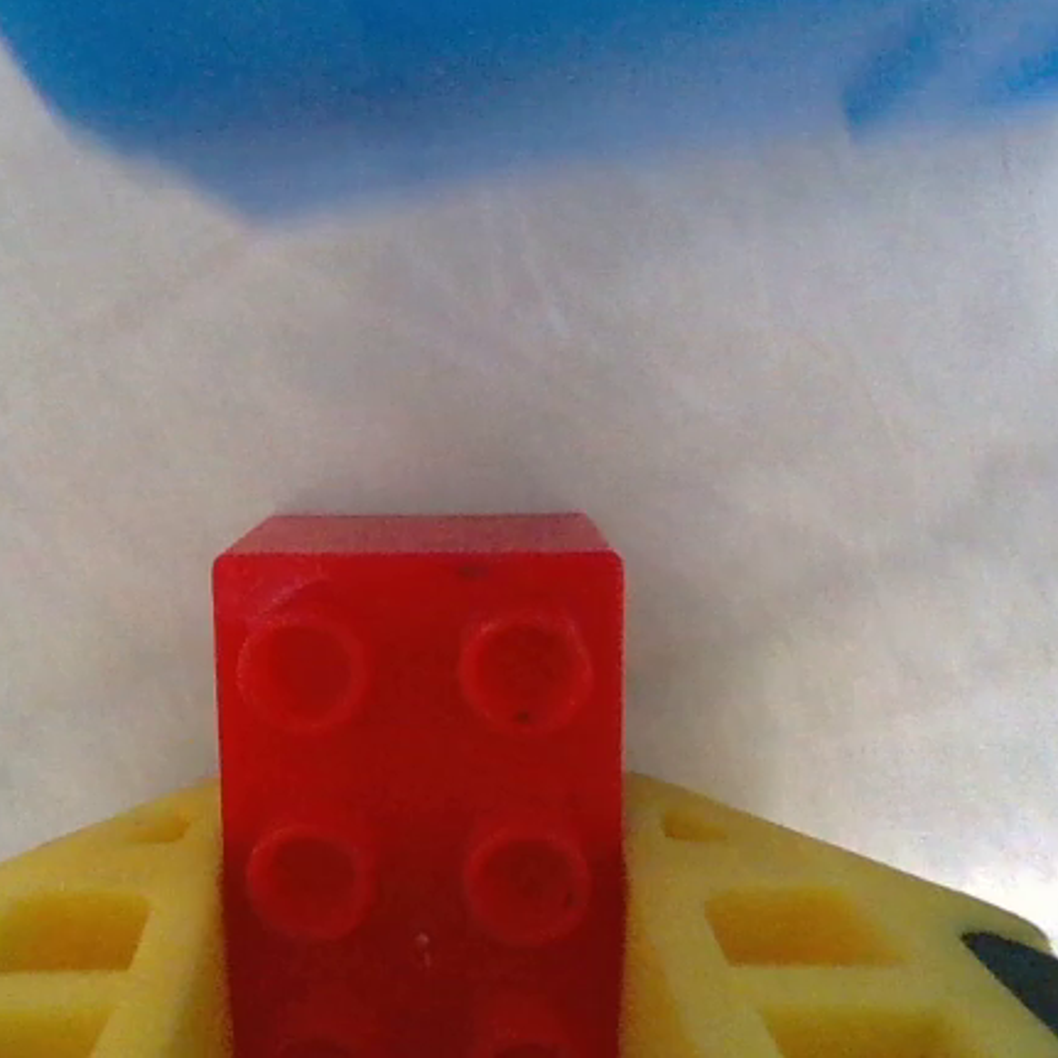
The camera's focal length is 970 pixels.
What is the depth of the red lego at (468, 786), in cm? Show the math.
Actual size ~ 2.9 cm
Endpoints: (224, 786), (619, 786)
Apparent size = 619 - 224 = 395 px
Distance = focal length * actual size / apparent size = 970 * 2.9 / 395 = 7.1 cm
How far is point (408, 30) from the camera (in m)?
0.087
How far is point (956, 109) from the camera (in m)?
0.084
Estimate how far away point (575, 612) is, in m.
0.070
